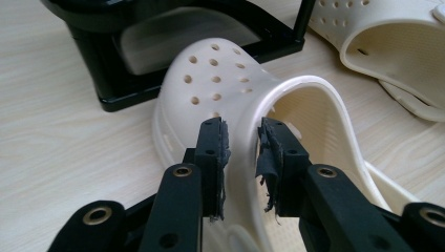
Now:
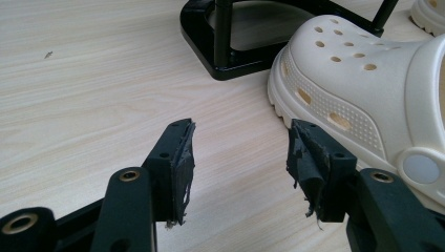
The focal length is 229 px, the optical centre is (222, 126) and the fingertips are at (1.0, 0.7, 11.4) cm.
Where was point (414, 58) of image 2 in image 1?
[245, 111]
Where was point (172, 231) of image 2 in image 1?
out of view
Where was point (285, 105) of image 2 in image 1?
[159, 147]
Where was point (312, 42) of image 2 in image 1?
[181, 77]
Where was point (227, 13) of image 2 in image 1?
[88, 45]
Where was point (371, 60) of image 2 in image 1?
[219, 107]
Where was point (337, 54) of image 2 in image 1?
[199, 93]
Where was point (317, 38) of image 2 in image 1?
[188, 71]
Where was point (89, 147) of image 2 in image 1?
out of view
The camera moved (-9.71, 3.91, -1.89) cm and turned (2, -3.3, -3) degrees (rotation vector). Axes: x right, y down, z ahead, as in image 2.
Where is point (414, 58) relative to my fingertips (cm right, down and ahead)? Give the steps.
Match in image 1: (245, 111)
Lens distortion: small
With the camera's turn undone = (245, 111) rotated by (-2, 3.3, 3) degrees = (259, 121)
Parallax in x = 259 − 414 = -155 px
Pixels from centre = 259 − 222 = 37 px
Depth = (focal length × move right − pixels from centre × move ahead) / parallax = (229 × (-9.71) − 37 × (-1.89)) / (-155) = (-2223.59 − (-69.93)) / (-155) = -2153.66 / (-155) = 13.9 cm
Right of the camera ≈ 11.8 cm
Down from the camera ≈ -4.2 cm
Offset = (right, down, depth) − fingertips = (11.8, -4.2, 13.9) − (1.0, 0.7, 11.4) = (10.8, -4.9, 2.5) cm
If I closed now, would that point be between the fingertips? no
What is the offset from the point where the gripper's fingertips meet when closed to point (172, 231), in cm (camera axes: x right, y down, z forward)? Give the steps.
Match in image 1: out of view, so can't triangulate
Estimated depth ≈ 15.0 cm
Right of the camera = (x − centre x) × depth / focal length = (172 − 222) × 15.0 / 229 = -3.3 cm
Down from the camera = (y − centre y) × depth / focal length = (231 − 126) × 15.0 / 229 = 6.9 cm
Offset = (right, down, depth) − fingertips = (-3.3, 6.9, 15.0) − (1.0, 0.7, 11.4) = (-4.3, 6.2, 3.6) cm
If I closed now, would that point be between the fingertips? no
